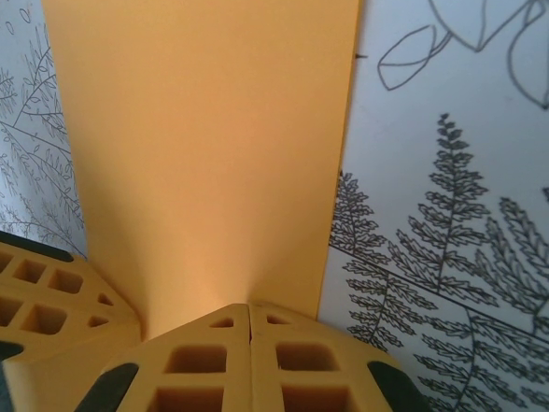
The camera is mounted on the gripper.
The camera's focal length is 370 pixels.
1. Tell me if the tool tip is pointed at the yellow block at [204, 75] with no more than 1 inch of miss.
No.
2. i need the depth for the yellow block at [204, 75]
About 3.2 inches.
